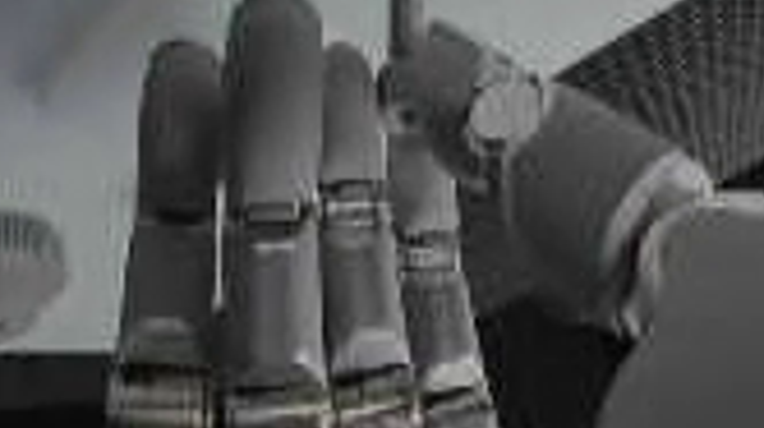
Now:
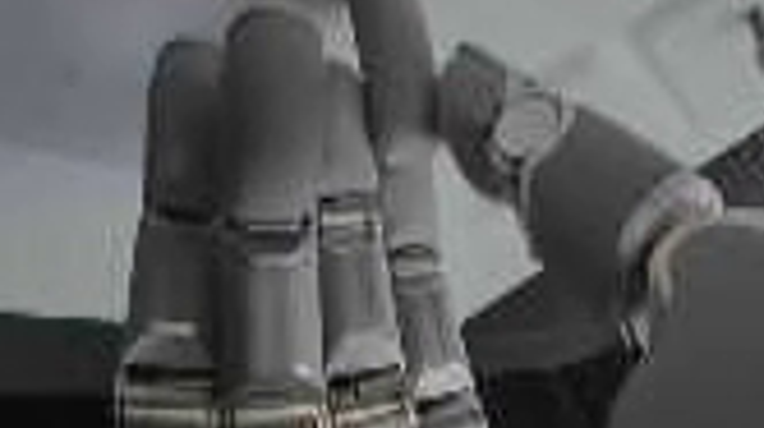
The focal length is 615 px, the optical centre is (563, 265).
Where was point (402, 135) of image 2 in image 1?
moved
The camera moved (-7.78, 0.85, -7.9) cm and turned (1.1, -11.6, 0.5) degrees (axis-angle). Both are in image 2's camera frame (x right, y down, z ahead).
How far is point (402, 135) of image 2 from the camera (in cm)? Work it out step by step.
Same point in image 1: it moved, so can't triangulate
Depth by eye ≈ 11.5 cm
